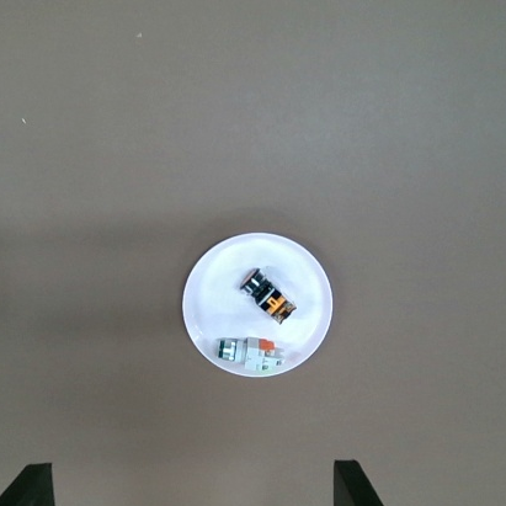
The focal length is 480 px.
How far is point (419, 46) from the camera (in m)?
0.523
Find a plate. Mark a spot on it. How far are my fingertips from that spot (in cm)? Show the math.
Where the fingertips would meet: pixel (193, 470), depth ≈ 16.4 cm
Plate: pixel (217, 310), depth ≈ 60.5 cm
Ahead = object depth − fingertip depth = 60.5 − 16.4 = 44.1 cm
Right of the fingertips ≈ 0.2 cm
Down from the fingertips ≈ -4.3 cm
Straight-line distance = √(ahead² + right² + down²) = √(44.1² + 0.2² + (-4.3)²) = 44.3 cm
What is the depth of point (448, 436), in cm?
64.2
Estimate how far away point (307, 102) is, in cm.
54.2
